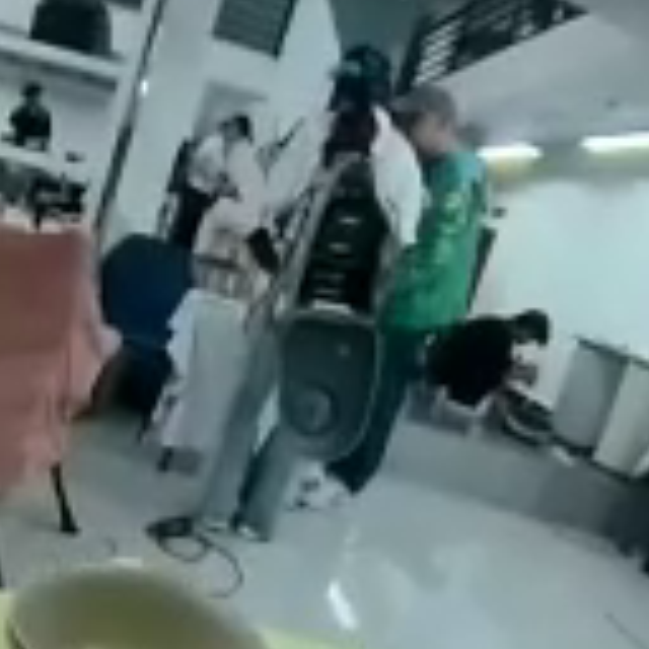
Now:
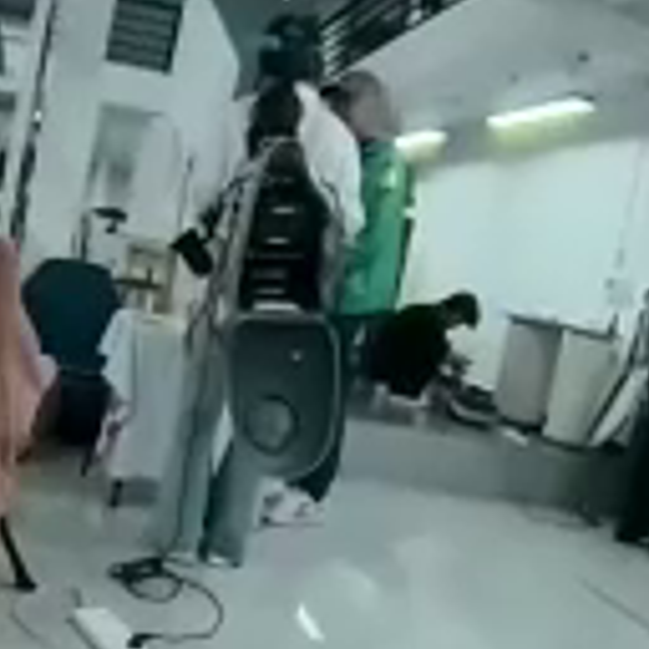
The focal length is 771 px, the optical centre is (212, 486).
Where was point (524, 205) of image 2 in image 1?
[608, 229]
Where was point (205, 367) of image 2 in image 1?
[258, 354]
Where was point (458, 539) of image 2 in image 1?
[493, 549]
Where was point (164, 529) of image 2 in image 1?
[199, 495]
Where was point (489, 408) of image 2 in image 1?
[544, 425]
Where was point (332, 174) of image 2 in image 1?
[395, 194]
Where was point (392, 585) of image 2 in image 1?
[428, 584]
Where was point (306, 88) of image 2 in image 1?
[381, 111]
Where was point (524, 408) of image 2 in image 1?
[578, 430]
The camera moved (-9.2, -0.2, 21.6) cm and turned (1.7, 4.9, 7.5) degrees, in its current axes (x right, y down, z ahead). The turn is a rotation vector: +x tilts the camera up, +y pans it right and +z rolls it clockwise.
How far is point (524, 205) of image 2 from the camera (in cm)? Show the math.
Same point in image 1: (608, 229)
Lens distortion: too large to triangulate
Depth ≈ 539.0 cm
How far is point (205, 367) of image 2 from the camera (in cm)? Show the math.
Same point in image 1: (258, 354)
Lens distortion: small
Without the rotation = (258, 354) rotated by (-1.7, -4.9, -7.5) degrees = (176, 377)
Shift in x = 176 - 205 = -29 px
Pixels from centre = 176 - 212 = -36 px
Depth = (focal length × move right - pixels from centre × move ahead) / shift = (771 × (-9.2) - (-36) × 21.6) / (-29) = (-7093.2 - (-777.6)) / (-29) = -6315.6 / (-29) = 217.8 cm
